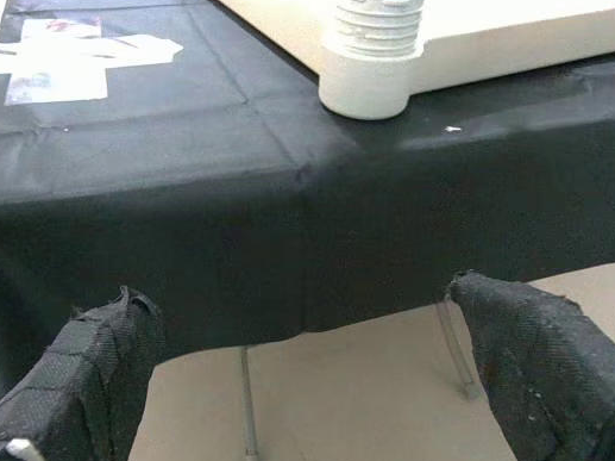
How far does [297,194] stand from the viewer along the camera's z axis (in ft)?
0.792

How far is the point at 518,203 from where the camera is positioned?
0.975 feet

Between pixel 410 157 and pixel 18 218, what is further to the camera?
pixel 410 157

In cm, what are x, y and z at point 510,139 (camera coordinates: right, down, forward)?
(11.2, -5.0, 27.5)

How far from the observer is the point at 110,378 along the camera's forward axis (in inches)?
2.89

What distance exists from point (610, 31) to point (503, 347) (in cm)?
38.8

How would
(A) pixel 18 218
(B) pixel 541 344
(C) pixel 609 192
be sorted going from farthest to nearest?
(C) pixel 609 192
(A) pixel 18 218
(B) pixel 541 344

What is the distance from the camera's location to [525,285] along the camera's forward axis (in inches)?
3.55

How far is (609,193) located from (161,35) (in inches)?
12.93

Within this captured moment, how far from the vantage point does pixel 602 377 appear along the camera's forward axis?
65mm

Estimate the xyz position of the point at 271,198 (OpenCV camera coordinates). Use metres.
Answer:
(-0.018, -0.015, 0.238)

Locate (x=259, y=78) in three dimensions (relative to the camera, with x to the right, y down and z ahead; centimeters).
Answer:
(-3.1, -9.7, 31.1)

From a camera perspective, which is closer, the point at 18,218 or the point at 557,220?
the point at 18,218

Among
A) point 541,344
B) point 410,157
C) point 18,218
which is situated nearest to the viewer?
point 541,344

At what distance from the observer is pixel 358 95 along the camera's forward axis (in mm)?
273

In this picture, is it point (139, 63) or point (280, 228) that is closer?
point (280, 228)

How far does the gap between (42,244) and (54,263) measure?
10 millimetres

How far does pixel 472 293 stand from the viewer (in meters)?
0.098

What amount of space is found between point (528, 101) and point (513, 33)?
55 mm

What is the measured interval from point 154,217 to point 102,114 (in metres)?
0.084

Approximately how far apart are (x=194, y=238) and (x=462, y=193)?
0.150 m

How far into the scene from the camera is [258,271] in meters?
0.253

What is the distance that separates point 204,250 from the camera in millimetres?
236
